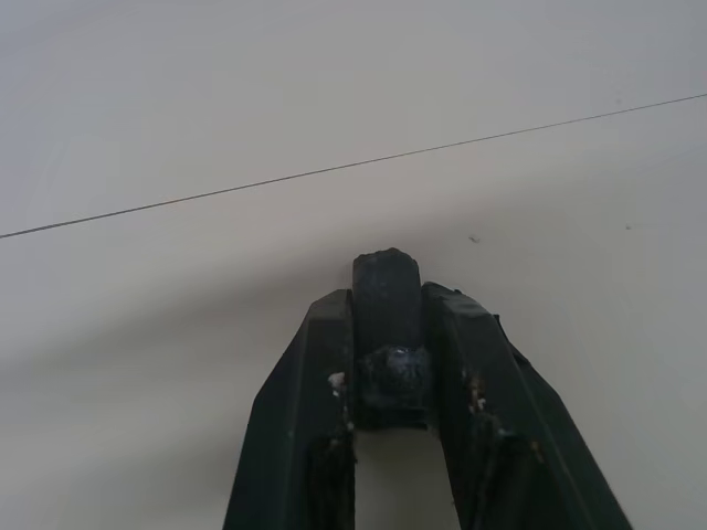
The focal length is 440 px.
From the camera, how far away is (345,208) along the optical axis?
115mm

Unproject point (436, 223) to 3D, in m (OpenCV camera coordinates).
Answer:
(0.022, -0.011, 0.113)

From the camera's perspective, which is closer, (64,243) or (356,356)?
(356,356)

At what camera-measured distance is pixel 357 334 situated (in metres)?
0.083

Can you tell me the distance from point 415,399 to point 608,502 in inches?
1.26

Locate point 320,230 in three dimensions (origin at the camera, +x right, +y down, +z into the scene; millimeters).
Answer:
(-8, -10, 112)

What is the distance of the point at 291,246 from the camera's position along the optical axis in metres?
0.110

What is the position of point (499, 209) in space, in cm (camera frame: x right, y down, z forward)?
(3.9, -1.5, 11.4)

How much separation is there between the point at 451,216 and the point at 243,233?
0.177 feet

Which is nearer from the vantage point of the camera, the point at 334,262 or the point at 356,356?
the point at 356,356

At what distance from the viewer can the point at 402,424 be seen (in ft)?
0.260

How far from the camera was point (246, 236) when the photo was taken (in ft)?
0.366

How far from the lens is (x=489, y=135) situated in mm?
125

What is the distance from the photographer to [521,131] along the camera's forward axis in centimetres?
12.5

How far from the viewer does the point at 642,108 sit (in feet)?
0.428

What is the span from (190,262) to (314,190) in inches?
1.45

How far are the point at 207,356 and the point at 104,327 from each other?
2.7cm

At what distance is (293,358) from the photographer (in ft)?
0.228

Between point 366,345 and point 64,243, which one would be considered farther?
point 64,243

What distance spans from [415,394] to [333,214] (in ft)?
0.178
